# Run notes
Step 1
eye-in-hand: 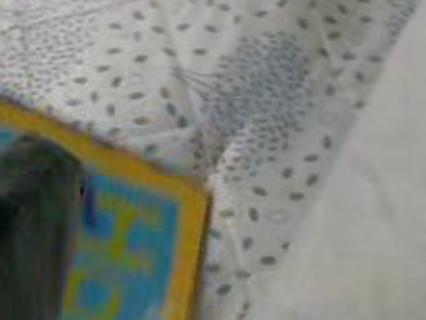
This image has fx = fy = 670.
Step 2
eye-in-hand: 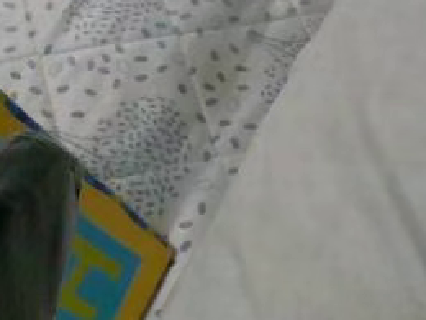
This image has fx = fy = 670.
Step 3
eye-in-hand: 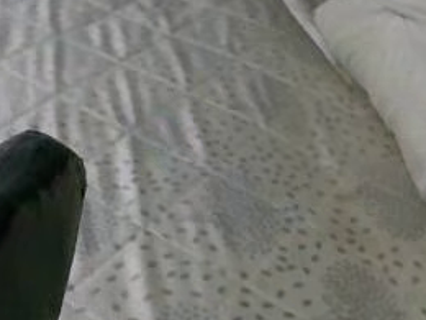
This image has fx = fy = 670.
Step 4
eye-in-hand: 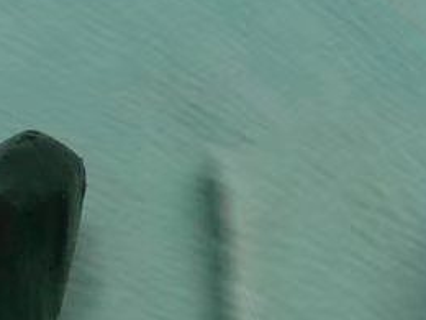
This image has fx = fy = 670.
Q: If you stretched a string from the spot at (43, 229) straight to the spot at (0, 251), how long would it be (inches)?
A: 0.5 in.
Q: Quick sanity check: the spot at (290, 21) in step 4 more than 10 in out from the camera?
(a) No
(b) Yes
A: (a)
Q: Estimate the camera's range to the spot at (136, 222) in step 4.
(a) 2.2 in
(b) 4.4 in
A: (b)
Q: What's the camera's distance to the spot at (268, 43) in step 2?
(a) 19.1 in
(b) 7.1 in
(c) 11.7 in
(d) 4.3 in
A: (a)
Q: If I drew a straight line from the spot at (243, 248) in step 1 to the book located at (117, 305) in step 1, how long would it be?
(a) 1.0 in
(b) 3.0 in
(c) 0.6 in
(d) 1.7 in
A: (b)
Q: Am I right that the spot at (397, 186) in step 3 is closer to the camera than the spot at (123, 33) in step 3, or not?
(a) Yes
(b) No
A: (a)
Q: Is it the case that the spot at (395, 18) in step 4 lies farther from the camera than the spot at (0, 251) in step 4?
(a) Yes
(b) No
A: (a)
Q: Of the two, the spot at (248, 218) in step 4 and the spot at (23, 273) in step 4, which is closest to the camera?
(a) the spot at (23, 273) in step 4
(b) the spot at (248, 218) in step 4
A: (a)
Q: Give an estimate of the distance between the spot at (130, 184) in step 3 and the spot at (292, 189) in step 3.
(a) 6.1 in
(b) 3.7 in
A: (a)
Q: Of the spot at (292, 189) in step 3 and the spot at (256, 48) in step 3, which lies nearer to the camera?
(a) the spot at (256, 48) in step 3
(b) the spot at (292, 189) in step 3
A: (b)
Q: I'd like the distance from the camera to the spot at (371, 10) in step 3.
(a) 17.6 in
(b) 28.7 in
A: (b)
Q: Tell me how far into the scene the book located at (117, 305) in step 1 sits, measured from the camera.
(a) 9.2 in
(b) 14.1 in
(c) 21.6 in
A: (b)
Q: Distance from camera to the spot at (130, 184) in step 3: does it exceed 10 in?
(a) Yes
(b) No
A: (a)
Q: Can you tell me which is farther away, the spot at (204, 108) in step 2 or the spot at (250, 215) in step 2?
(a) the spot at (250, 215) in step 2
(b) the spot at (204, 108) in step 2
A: (b)
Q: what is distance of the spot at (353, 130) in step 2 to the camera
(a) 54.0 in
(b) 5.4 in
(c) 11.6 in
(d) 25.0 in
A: (c)
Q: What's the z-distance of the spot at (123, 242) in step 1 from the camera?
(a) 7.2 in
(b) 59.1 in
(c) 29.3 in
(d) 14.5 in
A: (d)
